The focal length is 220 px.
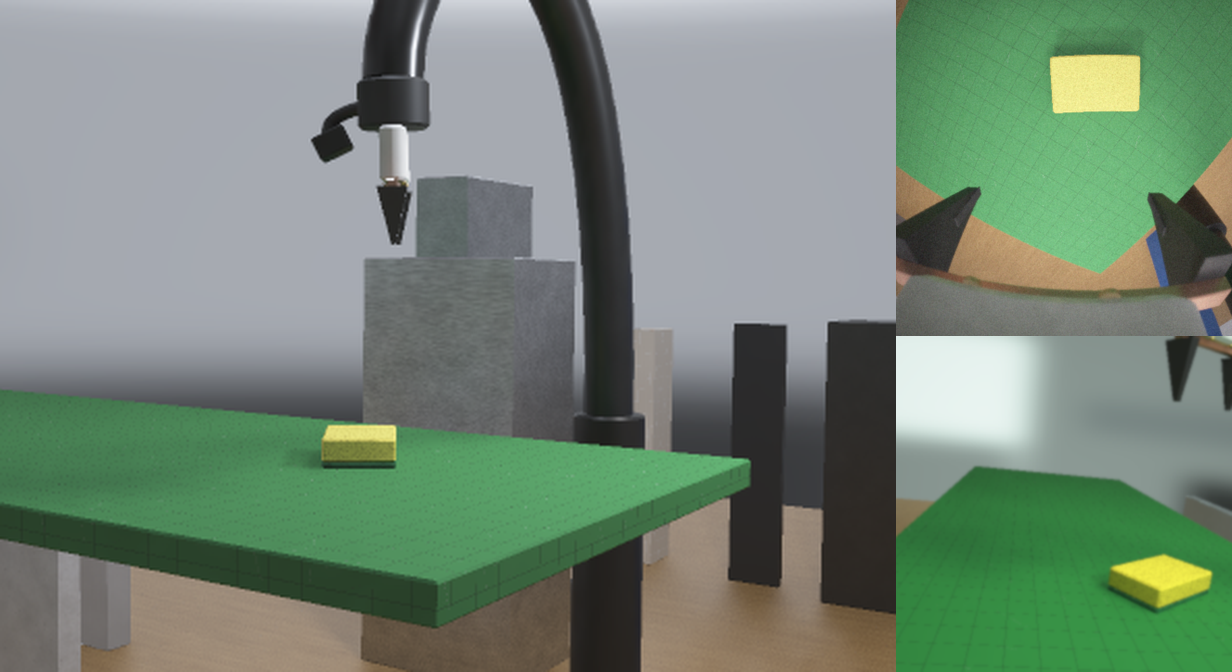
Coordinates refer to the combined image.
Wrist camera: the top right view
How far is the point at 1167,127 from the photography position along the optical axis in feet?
0.99

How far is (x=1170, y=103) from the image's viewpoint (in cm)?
28.5

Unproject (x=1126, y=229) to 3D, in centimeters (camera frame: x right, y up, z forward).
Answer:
(11.9, -11.9, 39.5)

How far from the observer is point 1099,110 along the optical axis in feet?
0.89

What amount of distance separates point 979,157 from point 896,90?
0.21 meters

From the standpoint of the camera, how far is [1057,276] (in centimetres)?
180.9

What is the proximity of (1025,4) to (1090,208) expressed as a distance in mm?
340

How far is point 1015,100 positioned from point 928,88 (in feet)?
0.51

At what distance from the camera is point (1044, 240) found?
419mm

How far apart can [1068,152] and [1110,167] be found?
0.07m

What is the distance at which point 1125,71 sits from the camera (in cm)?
24.6

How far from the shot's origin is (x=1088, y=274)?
5.817ft

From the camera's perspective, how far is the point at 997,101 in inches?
11.95

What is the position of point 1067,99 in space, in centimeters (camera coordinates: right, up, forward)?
(0.3, 8.6, 26.8)
